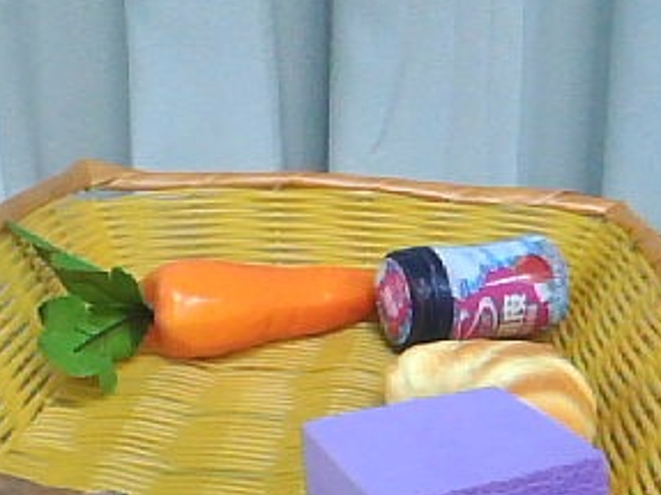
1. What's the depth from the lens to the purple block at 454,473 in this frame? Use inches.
10.1 inches
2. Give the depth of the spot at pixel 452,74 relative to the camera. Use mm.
714 millimeters
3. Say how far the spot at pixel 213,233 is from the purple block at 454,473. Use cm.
33.1 centimeters
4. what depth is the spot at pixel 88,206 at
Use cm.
55.5 centimeters
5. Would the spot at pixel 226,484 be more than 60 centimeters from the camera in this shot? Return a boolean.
false
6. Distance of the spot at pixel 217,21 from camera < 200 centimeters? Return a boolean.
true
